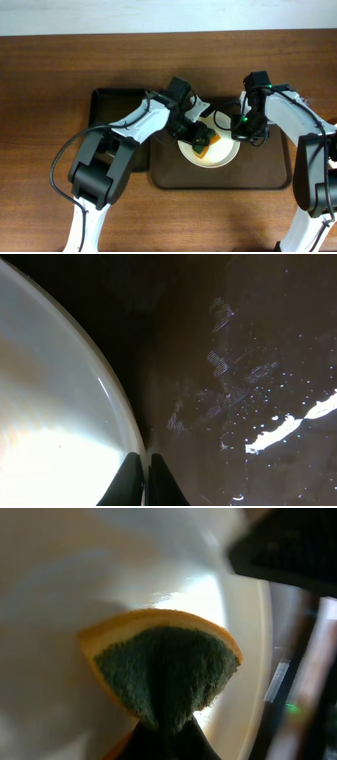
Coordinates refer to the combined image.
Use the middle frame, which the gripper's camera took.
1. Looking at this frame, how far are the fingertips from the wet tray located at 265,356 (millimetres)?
60 millimetres
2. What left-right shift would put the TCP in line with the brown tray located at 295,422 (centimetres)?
5.6 centimetres to the right
